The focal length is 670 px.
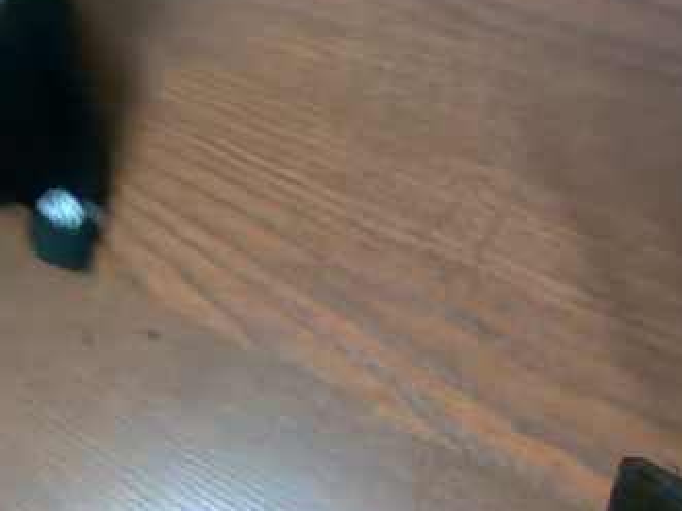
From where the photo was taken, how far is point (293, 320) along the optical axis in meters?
0.328

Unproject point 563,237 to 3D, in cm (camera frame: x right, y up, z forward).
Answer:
(9.9, 0.8, 31.4)

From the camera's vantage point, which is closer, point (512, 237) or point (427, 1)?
point (512, 237)

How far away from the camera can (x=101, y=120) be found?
1.266ft

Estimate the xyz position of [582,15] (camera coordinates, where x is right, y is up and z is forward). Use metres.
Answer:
(0.117, 0.117, 0.343)

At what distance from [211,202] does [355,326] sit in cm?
10.4

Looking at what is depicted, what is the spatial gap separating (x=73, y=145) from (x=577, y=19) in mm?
274

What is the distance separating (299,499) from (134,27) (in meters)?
0.289

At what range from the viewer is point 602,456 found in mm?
285

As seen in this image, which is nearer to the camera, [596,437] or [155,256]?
[596,437]

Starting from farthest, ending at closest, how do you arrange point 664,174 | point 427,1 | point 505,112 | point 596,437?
1. point 427,1
2. point 505,112
3. point 664,174
4. point 596,437

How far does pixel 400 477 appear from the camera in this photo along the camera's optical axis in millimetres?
298

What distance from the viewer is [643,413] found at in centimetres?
28.8

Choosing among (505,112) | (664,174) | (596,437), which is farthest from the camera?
(505,112)

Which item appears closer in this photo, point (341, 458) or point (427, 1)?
point (341, 458)

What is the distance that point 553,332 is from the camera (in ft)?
0.996

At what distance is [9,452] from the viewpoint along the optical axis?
1.111 ft

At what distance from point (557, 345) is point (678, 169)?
0.095 meters

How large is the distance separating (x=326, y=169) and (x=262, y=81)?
0.067m

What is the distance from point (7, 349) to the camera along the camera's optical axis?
356mm

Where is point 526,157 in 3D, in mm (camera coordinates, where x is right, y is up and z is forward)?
(87, 46, 328)

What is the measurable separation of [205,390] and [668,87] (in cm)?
26.1

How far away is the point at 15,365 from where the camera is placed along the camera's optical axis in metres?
0.352
